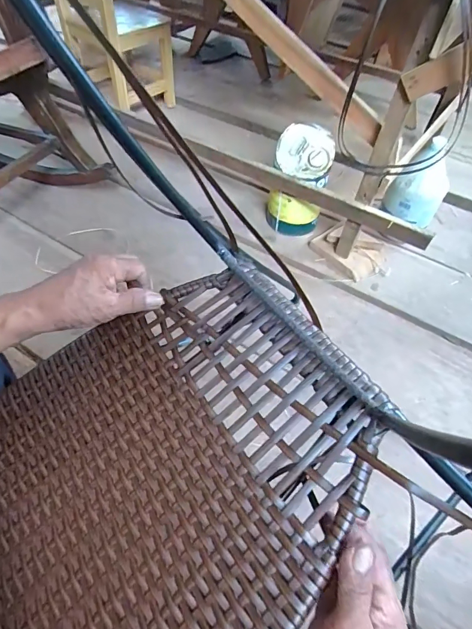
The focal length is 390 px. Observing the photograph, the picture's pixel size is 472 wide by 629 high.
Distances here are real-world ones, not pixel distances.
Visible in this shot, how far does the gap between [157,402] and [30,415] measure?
0.493ft

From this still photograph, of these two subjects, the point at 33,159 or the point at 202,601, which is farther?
the point at 33,159

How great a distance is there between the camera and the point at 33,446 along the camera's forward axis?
39.7 centimetres

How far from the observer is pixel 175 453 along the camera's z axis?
1.127 ft

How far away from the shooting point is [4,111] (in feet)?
5.181

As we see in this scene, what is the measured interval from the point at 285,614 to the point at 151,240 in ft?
3.722

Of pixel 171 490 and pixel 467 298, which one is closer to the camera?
pixel 171 490

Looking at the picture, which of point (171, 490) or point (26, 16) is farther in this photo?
point (171, 490)

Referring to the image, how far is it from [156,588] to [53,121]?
1.157 meters

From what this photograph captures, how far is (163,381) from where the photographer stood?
0.372 m

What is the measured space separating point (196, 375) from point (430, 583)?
27.65 inches

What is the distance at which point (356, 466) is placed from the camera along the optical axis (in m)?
0.294

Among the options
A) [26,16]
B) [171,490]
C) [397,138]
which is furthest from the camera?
[397,138]

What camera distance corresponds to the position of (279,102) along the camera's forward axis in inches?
70.48

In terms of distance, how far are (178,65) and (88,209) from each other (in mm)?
1101

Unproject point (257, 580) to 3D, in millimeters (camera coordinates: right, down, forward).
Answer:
(16, 195, 288)

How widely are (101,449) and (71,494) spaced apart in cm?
4.9

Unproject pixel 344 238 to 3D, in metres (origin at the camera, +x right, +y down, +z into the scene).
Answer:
(0.310, -0.216, 1.118)

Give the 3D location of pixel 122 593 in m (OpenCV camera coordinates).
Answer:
(-0.092, 0.227, 0.319)

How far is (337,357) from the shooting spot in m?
0.327

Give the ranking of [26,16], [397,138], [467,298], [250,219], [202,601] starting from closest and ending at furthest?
[26,16]
[202,601]
[397,138]
[467,298]
[250,219]

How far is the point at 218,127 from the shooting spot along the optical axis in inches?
62.80

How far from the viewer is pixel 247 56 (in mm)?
2131
